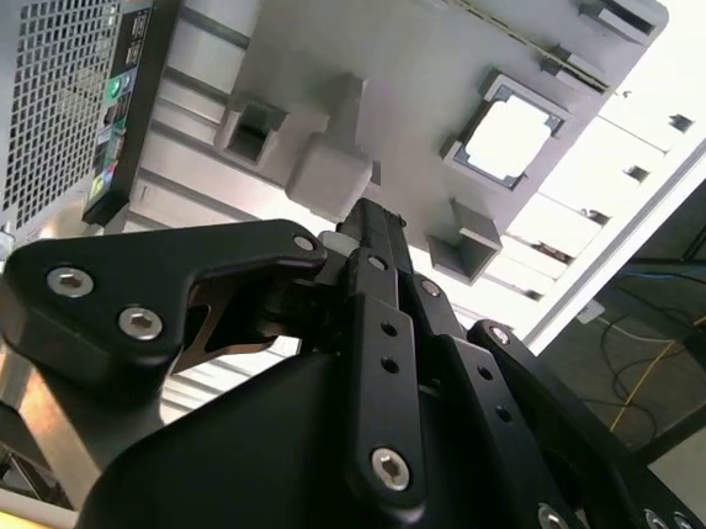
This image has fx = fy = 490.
**Question:** Tell me: the spot at pixel column 141, row 41 or the spot at pixel column 694, row 449, which is nearer the camera? Format: JSON
**Answer:** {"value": "spot at pixel column 141, row 41"}

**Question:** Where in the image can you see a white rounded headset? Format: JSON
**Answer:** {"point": null}

**Question:** Okay, the cpu versus the spot at pixel column 361, row 205: which one's closer to the camera? Format: JSON
**Answer:** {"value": "spot at pixel column 361, row 205"}

